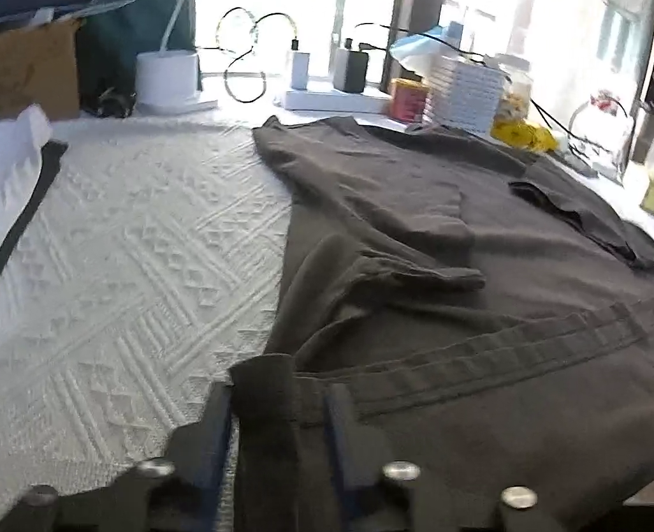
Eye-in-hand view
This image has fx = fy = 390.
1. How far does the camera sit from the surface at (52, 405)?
~12cm
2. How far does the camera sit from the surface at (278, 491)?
~11cm
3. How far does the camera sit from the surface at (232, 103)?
~51cm
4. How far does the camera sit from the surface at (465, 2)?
~189cm
